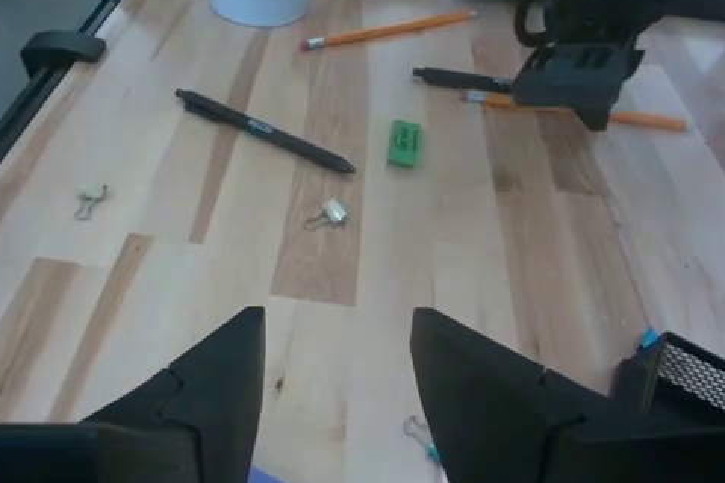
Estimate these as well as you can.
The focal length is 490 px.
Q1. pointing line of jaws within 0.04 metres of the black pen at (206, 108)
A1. no

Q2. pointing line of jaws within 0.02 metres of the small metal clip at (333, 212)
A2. no

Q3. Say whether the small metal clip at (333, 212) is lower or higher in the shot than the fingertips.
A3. higher

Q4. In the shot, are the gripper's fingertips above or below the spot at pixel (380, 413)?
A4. above

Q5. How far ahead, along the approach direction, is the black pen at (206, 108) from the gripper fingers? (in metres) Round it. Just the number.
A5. 0.26

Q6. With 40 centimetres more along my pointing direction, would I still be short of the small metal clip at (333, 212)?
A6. no

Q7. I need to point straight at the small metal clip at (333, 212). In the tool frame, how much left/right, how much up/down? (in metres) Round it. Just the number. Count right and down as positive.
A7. (0.01, 0.03)

